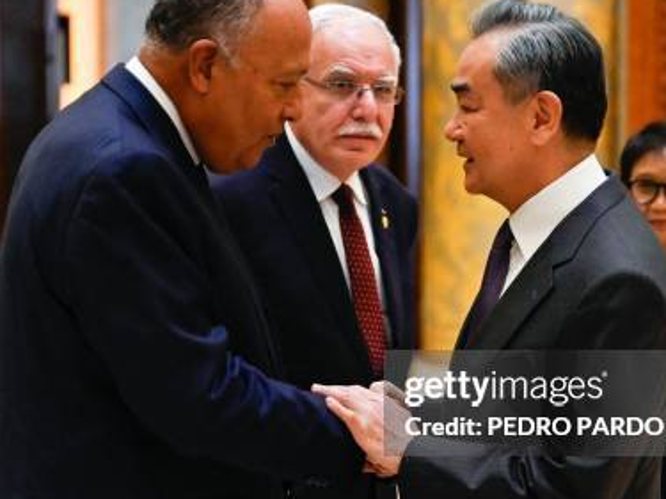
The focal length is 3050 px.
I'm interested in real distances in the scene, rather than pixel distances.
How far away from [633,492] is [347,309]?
1.85 m

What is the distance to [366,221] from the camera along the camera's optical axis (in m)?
7.11

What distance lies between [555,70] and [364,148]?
6.77 feet

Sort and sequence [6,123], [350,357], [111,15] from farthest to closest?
[111,15] → [6,123] → [350,357]

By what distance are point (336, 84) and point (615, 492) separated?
102 inches

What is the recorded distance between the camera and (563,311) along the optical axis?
15.1 feet

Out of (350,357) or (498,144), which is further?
(350,357)

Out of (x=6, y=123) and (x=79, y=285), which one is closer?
(x=79, y=285)

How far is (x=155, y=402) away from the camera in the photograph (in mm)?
4604

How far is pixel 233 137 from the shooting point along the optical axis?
16.5 feet

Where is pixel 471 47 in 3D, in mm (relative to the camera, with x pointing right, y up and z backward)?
(227, 332, -5000)

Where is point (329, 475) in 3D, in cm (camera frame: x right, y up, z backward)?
(-1, -38, -509)

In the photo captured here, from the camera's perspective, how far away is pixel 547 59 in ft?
15.9

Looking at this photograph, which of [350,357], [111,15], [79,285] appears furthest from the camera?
[111,15]

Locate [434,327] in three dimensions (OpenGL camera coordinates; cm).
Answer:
(56, -43, -1680)

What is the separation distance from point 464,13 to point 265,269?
9.68 meters

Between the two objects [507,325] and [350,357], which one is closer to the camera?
[507,325]

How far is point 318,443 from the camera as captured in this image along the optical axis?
503 centimetres

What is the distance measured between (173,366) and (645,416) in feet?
2.36

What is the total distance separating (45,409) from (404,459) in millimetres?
587

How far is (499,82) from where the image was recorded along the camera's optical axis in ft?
16.1

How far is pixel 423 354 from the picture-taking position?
50.1 feet

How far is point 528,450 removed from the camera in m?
4.65
